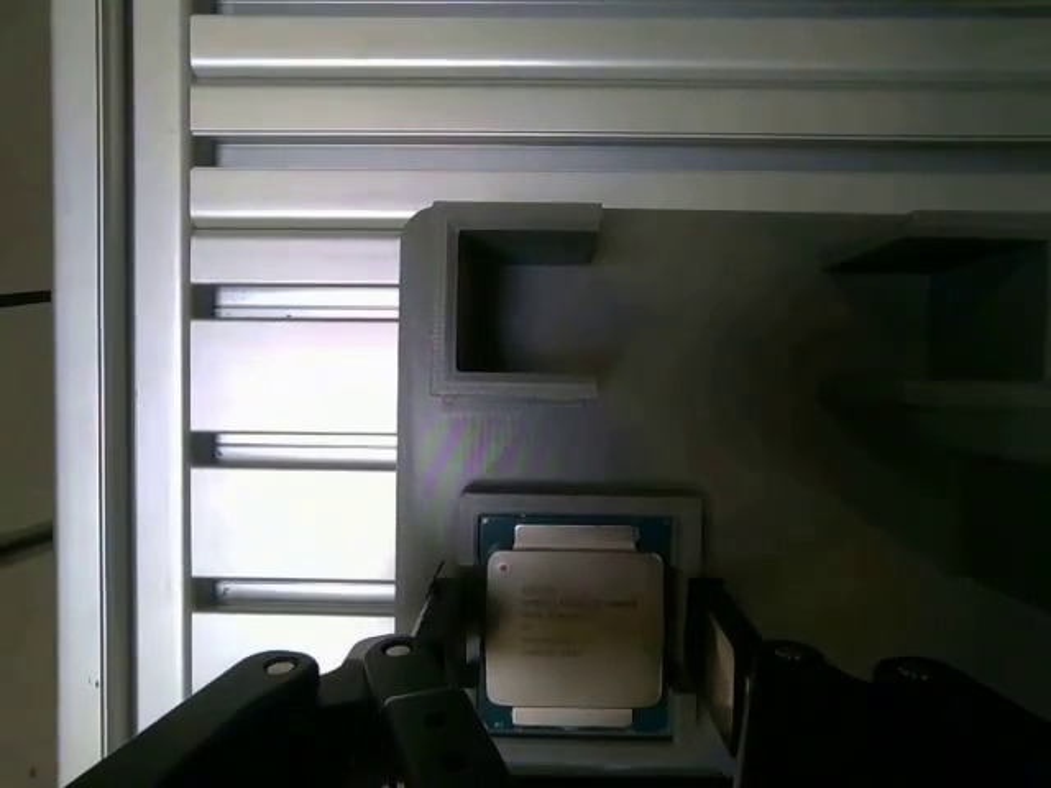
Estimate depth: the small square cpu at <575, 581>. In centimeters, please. About 15.6 cm.
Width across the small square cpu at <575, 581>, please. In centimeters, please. About 4.2 cm.
